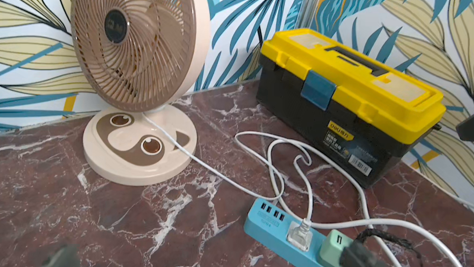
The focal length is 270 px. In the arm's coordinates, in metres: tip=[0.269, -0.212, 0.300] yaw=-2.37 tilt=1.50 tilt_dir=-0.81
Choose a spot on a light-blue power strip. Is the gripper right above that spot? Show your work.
Light-blue power strip: at (267, 223)
Going straight down, the gripper lands: below the image
Gap right in the image ≈ 0.136 m
Gap up in the image ≈ 0.207 m
Image right, in the arm's axes = (cos(yaw), sin(yaw)) = (cos(-2.37), sin(-2.37)) = (-0.717, -0.697)
Image up, in the arm's axes = (-sin(yaw), cos(yaw)) = (0.697, -0.717)
Move = gap right * image right + gap up * image up = 0.136 * (-0.717, -0.697) + 0.207 * (0.697, -0.717) = (0.047, -0.243) m
New position = tip + move = (0.269, -0.212) + (0.047, -0.243) = (0.316, -0.455) m
Distance to move = sqrt(0.047^2 + (-0.243)^2) = 0.248 m
Lined up (within 0.02 m)? 0.248 >= 0.02, so no
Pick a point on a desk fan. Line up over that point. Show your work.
Desk fan: at (140, 10)
Going straight down, the gripper lands: below the image
Gap right in the image ≈ -0.088 m
Gap up in the image ≈ 0.311 m
Image right, in the arm's axes = (cos(yaw), sin(yaw)) = (cos(-2.37), sin(-2.37)) = (-0.717, -0.697)
Image up, in the arm's axes = (-sin(yaw), cos(yaw)) = (0.697, -0.717)
Move = gap right * image right + gap up * image up = -0.088 * (-0.717, -0.697) + 0.311 * (0.697, -0.717) = (0.280, -0.162) m
New position = tip + move = (0.269, -0.212) + (0.280, -0.162) = (0.549, -0.374) m
Distance to move = sqrt(0.280^2 + (-0.162)^2) = 0.323 m
Lined up before the move (within 0.02 m)? 0.323 >= 0.02, so no
